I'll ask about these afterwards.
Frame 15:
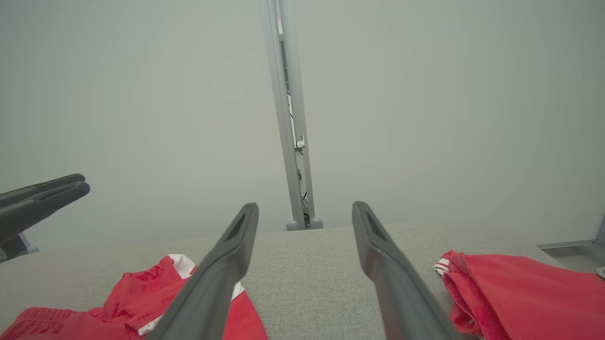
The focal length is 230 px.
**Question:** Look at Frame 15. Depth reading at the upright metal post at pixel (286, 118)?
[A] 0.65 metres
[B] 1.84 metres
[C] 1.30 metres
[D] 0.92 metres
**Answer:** A

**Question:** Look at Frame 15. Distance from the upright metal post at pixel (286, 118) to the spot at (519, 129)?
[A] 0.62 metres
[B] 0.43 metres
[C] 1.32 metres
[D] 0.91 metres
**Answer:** A

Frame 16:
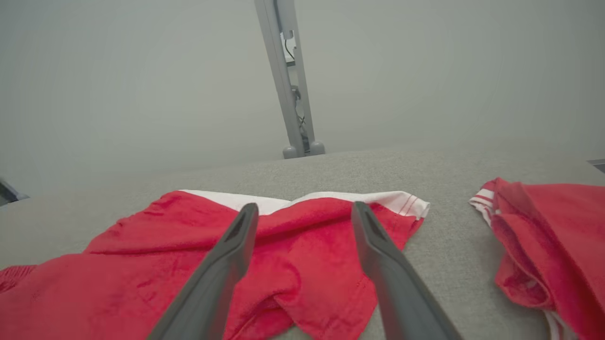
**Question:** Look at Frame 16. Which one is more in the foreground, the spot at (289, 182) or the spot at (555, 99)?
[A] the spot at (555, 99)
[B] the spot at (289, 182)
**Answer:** B

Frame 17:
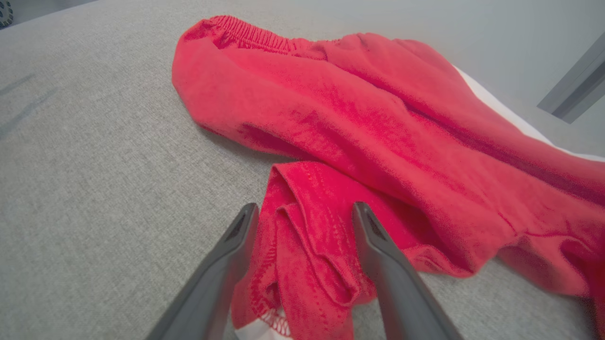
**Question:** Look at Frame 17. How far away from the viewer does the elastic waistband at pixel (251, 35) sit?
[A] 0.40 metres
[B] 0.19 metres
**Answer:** B

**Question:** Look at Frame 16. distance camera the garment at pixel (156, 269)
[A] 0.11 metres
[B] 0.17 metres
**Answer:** B

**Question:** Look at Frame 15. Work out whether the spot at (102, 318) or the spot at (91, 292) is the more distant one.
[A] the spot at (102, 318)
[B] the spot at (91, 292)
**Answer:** B

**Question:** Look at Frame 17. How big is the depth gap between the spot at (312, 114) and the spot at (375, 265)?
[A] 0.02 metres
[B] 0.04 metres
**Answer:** B

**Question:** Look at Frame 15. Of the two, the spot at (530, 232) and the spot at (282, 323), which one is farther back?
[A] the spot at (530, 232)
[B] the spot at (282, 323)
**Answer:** A

